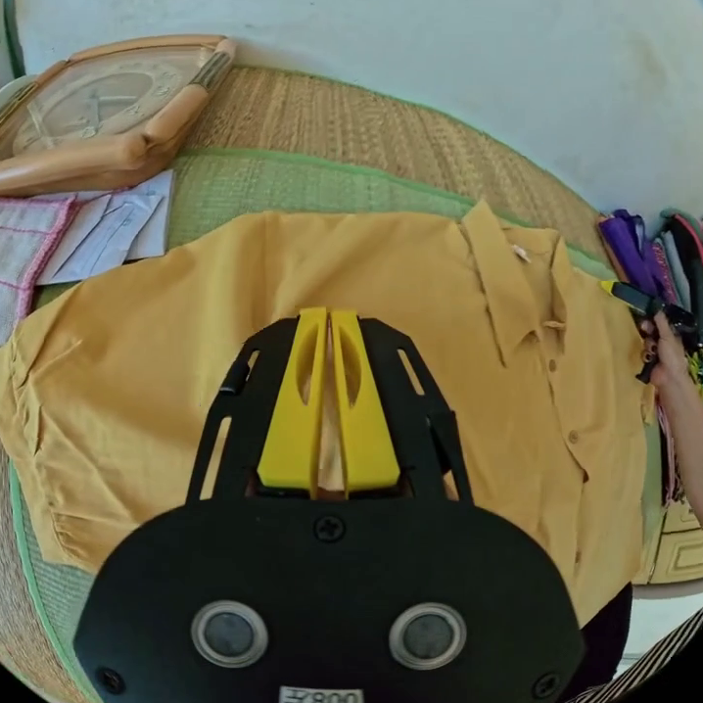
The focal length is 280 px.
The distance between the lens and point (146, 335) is 16.8 centimeters.
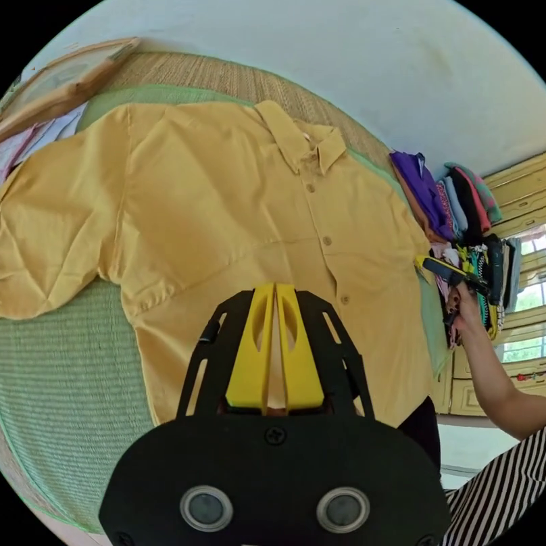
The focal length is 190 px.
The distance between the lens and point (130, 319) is 14.5 centimeters.
